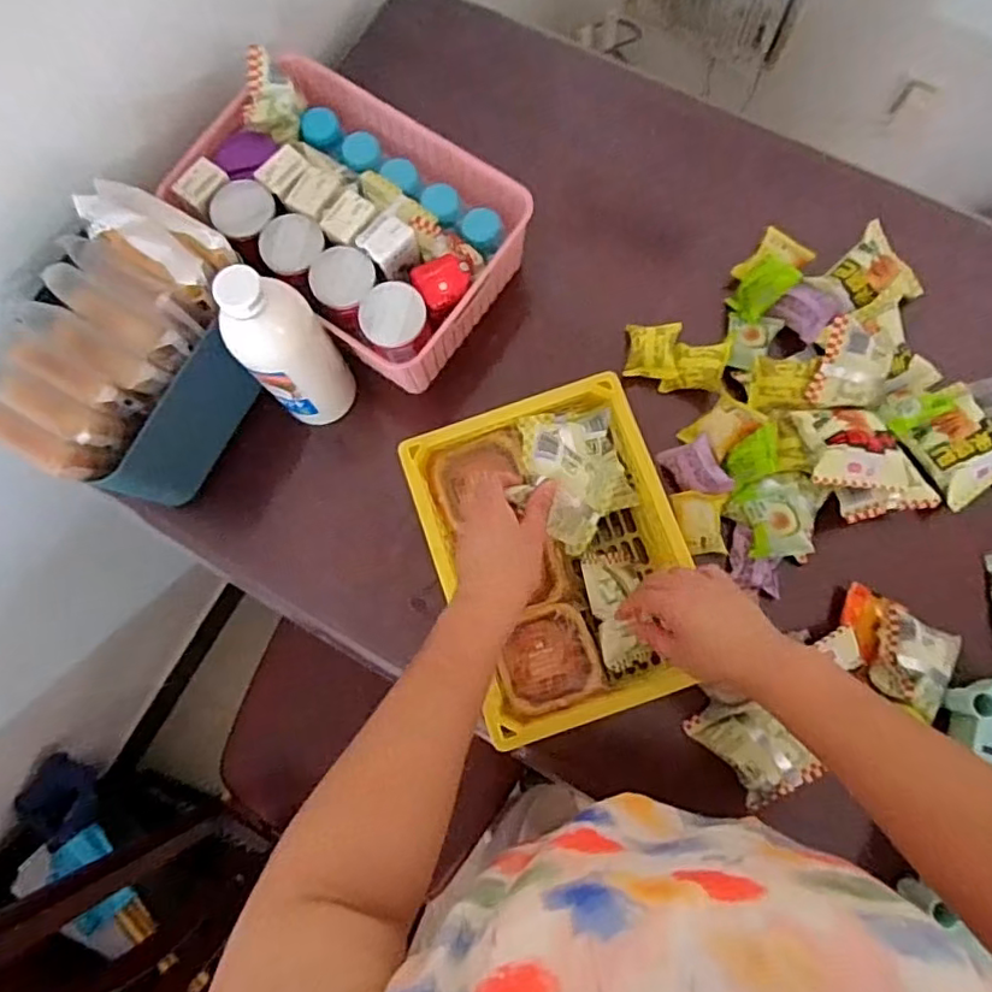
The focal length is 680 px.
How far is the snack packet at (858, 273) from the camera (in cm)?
73.2
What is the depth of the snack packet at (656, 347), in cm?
75.4
